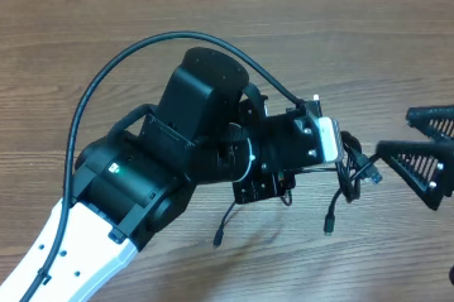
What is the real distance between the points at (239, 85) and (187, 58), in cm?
4.7
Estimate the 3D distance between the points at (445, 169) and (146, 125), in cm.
27.4
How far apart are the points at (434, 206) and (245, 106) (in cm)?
20.3
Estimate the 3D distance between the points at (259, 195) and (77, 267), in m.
0.208
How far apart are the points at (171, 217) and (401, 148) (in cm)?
23.3
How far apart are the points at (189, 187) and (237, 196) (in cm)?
13.4
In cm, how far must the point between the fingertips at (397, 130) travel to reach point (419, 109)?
4.0
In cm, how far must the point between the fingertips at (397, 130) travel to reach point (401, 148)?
4.9
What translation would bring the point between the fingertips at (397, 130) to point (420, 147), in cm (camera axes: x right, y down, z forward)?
0.4, 1.8, -5.7
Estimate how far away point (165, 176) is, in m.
0.448
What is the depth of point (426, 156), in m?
0.531
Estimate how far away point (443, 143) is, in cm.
61.7
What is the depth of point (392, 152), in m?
0.559
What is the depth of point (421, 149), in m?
0.534
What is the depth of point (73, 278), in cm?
41.5
